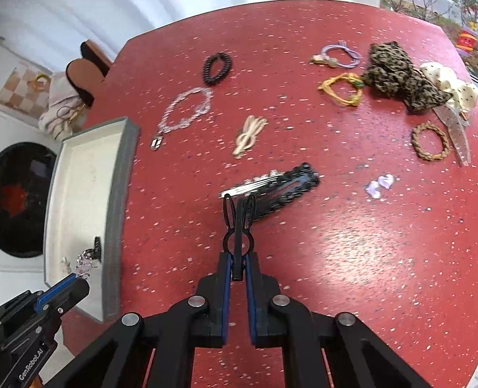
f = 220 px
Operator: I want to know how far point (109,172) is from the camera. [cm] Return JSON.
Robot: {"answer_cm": 28.6}
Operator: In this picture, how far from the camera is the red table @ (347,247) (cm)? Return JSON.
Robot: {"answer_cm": 18.2}
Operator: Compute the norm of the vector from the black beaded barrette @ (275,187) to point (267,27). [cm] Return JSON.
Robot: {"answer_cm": 27.9}
